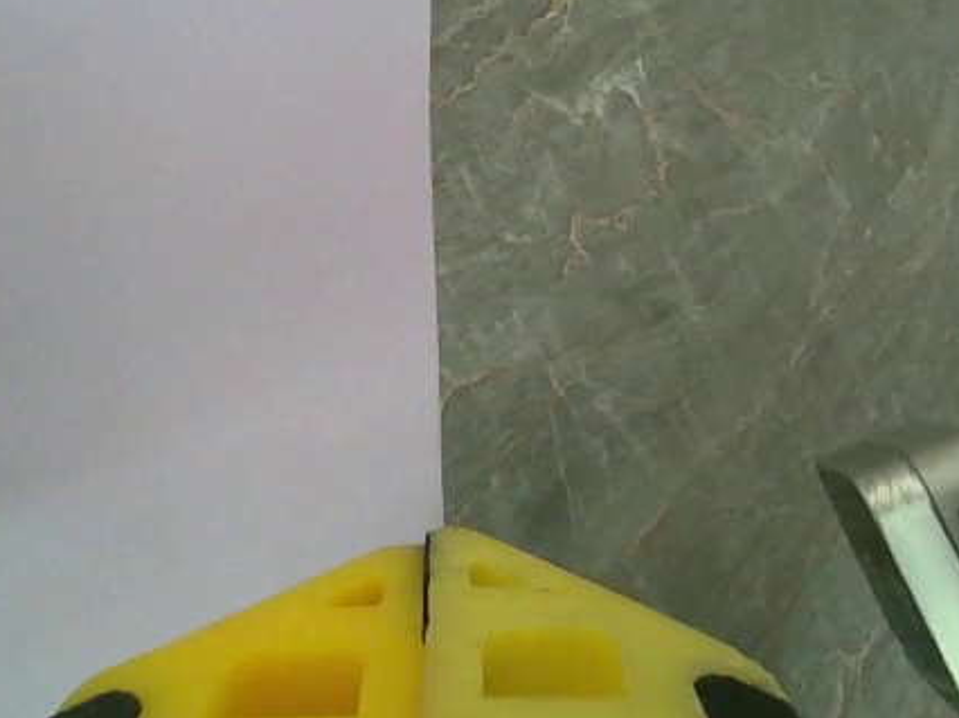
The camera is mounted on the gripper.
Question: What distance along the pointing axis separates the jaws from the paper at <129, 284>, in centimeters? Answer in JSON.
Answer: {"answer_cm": 5.1}

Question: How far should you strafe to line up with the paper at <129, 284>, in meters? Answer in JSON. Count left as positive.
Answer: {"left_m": 0.048}

